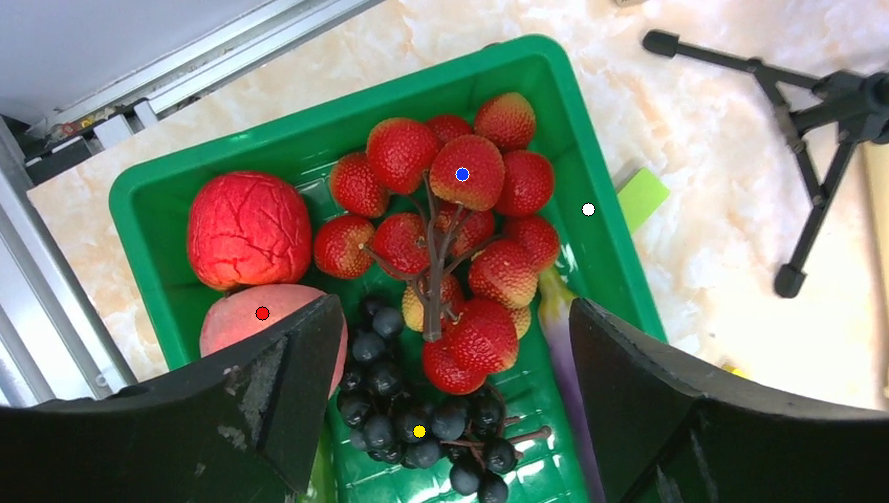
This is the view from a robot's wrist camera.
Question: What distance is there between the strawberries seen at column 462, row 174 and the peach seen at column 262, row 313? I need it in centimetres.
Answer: Estimated: 12 cm.

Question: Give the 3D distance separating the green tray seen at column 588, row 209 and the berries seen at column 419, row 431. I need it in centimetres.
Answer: Looks like 15 cm.

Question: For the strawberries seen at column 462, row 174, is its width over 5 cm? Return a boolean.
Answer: False

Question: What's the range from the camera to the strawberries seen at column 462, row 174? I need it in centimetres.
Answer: Close to 22 cm.

